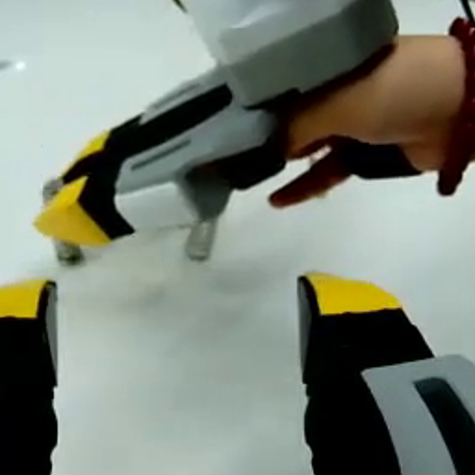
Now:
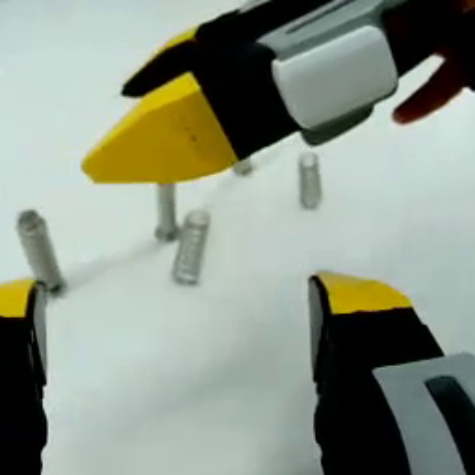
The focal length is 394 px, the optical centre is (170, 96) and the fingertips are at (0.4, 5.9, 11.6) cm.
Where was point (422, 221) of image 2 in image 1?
[419, 221]
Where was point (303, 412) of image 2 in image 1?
[295, 411]
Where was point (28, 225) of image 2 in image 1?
[50, 194]
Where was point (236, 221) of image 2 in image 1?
[240, 213]
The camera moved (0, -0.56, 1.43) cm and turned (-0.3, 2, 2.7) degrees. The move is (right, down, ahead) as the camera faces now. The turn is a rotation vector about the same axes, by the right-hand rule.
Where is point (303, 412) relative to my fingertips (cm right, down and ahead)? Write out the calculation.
In image 1: (295, 411)
Lens distortion: too large to triangulate
Estimated depth ~ 12.7 cm
Right of the camera ~ 6.0 cm
Down from the camera ~ 14.3 cm
Offset = (right, down, depth) - fingertips = (6.0, 14.3, 12.7) - (0.4, 5.9, 11.6) = (5.6, 8.4, 1.1) cm
Would the fingertips close on that exact spot? no
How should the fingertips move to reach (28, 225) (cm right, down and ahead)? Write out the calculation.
In image 1: (50, 194)
Lens distortion: too large to triangulate
Estimated depth ~ 17.3 cm
Right of the camera ~ -6.8 cm
Down from the camera ~ 6.2 cm
Offset = (right, down, depth) - fingertips = (-6.8, 6.2, 17.3) - (0.4, 5.9, 11.6) = (-7.2, 0.3, 5.7) cm
Would the fingertips close on that exact spot? no
